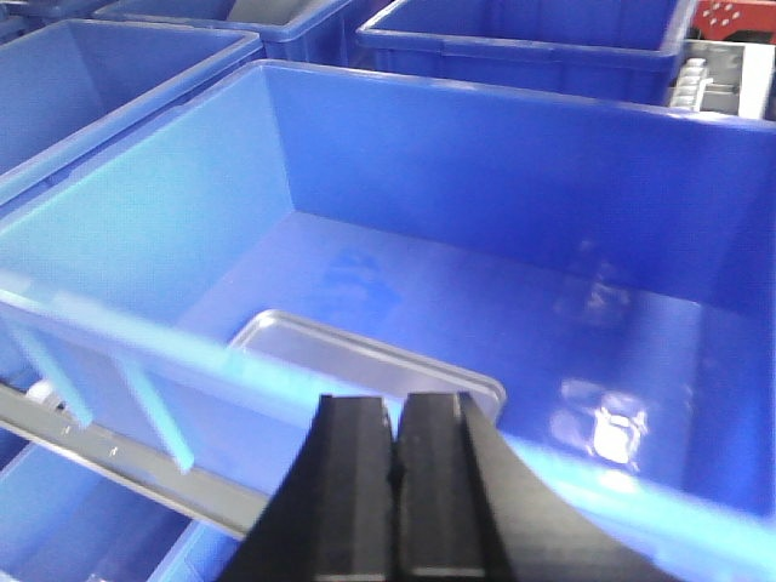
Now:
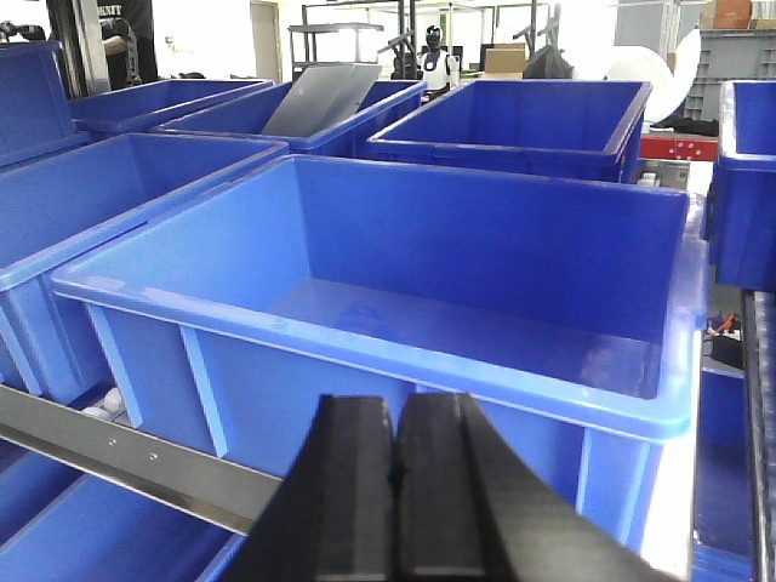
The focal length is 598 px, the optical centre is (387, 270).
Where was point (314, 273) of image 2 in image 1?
[298, 207]
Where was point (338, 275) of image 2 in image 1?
[327, 210]
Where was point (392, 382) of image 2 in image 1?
hidden
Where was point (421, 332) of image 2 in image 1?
[426, 290]
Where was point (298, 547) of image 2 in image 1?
on the gripper
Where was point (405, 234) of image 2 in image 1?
[407, 166]
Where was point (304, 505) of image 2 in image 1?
on the gripper
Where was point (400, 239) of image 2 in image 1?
[401, 171]
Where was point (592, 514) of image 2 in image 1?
out of view
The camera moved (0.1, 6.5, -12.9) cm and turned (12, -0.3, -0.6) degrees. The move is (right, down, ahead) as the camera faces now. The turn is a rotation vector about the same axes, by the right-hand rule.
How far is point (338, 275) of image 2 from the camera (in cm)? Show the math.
Same point in image 1: (327, 210)
Lens distortion: small
Corrected for the turn = (327, 210) rotated by (-12, 0.3, 0.6) degrees = (330, 335)
Shift in y = 335 - 275 = 60 px
Pixels from centre = 335 - 270 = 65 px
Depth = (focal length * move down - pixels from centre * move ahead) / shift = (598 * 6.5 - 65 * (-12.9)) / 60 = (3887 - (-838.5)) / 60 = 4725.5 / 60 = 78.8 cm
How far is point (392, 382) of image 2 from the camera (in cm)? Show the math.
Same point in image 1: hidden, so can't triangulate
Depth: about 36.2 cm
